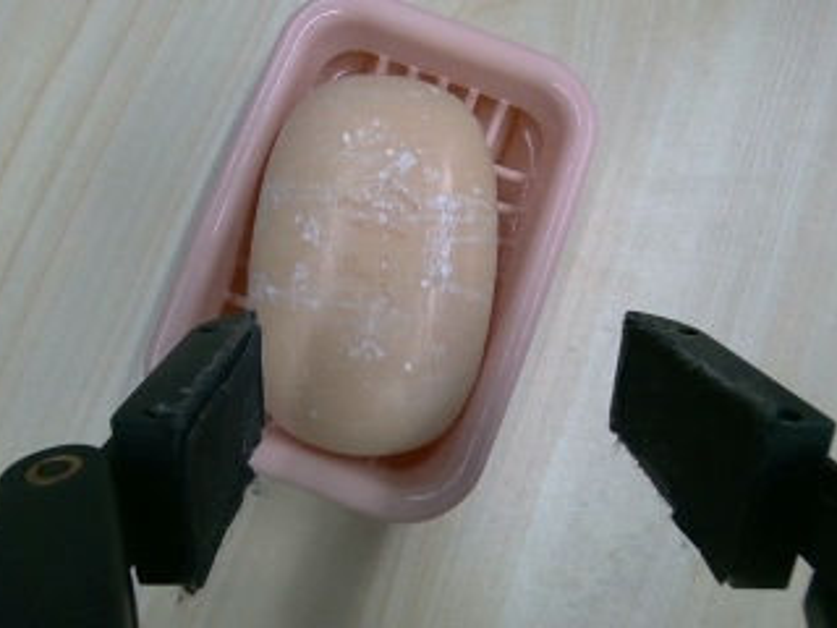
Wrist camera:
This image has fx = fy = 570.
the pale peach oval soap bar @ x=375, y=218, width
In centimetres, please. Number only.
5.6
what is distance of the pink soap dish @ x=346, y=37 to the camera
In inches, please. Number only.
6.0
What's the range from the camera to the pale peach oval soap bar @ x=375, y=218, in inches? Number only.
5.0
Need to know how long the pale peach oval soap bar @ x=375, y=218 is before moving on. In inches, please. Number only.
3.5
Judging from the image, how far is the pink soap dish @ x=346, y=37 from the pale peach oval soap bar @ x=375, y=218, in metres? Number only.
0.060
